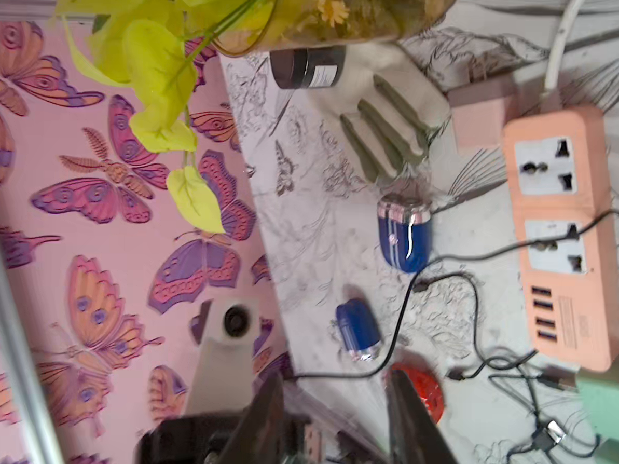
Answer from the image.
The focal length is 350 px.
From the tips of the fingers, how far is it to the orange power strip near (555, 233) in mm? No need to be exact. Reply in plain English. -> Distance from the fingertips to the orange power strip near (555, 233): 197 mm.
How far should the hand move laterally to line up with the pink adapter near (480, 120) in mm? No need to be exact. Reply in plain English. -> The left/right gap between the gripper fingers and the pink adapter near (480, 120) measures 105 mm right.
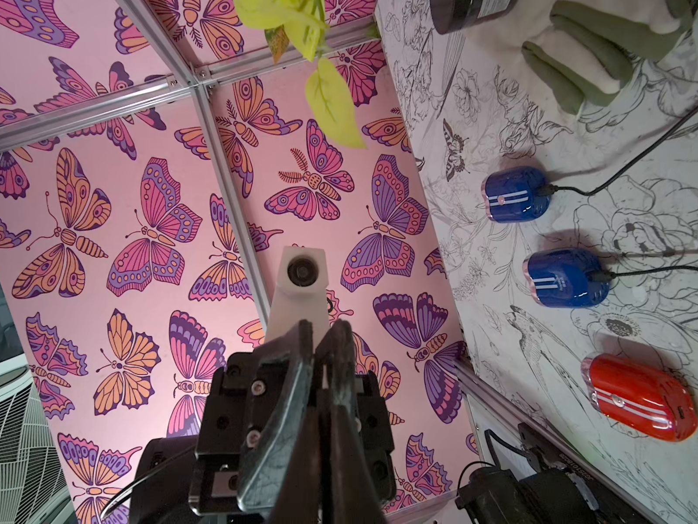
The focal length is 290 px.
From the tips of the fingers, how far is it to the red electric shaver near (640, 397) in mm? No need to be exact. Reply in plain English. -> Distance from the fingertips to the red electric shaver near (640, 397): 297 mm.
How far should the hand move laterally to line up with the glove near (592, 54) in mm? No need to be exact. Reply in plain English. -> The left/right gap between the gripper fingers and the glove near (592, 54) measures 194 mm right.
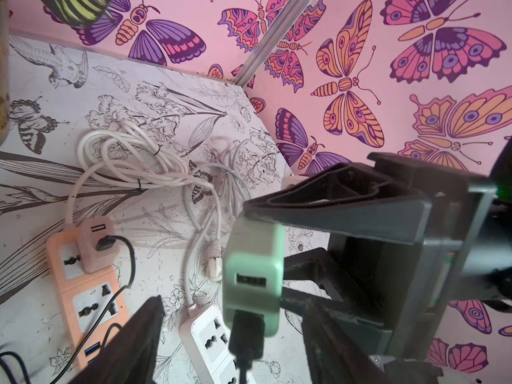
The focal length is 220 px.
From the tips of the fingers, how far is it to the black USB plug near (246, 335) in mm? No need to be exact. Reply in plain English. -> Distance from the fingertips to the black USB plug near (246, 335): 11 mm.
